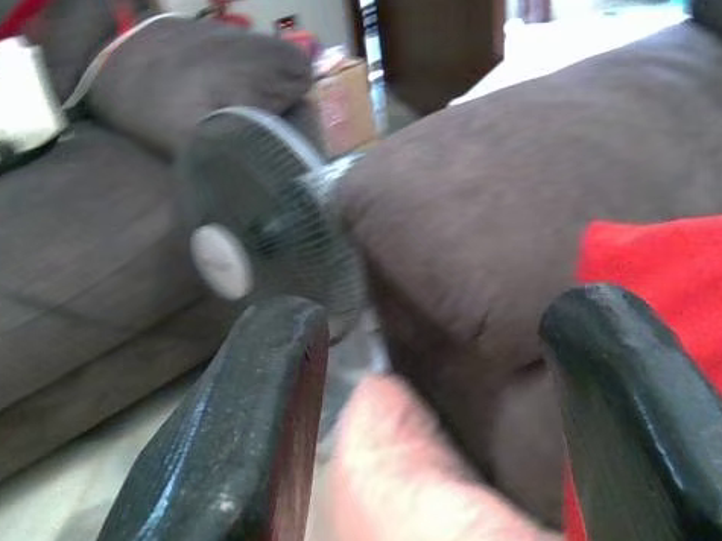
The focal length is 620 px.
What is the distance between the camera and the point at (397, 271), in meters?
0.543
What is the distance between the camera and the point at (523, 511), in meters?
0.542
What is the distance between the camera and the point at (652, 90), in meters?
0.638
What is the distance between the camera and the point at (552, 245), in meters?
0.479
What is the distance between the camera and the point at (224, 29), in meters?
1.050
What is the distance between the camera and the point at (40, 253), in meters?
0.859
